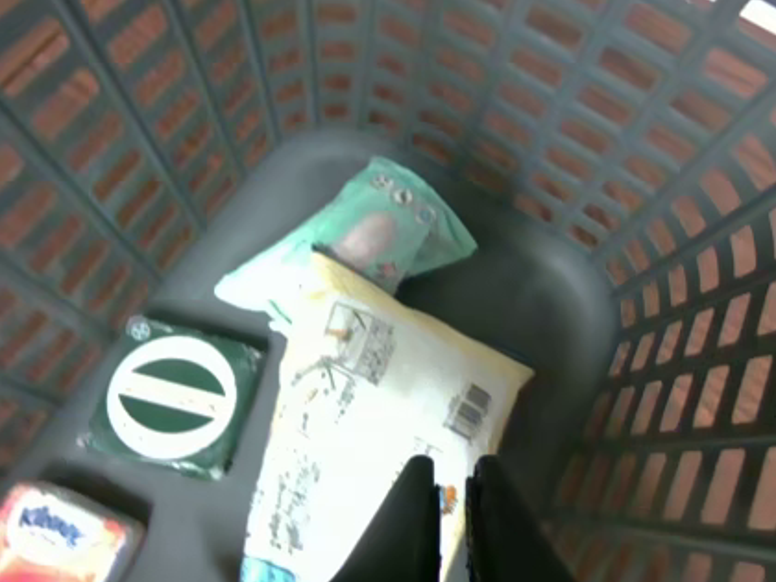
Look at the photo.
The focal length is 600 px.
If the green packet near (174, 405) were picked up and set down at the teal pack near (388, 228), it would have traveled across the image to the right.
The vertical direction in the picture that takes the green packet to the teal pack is up.
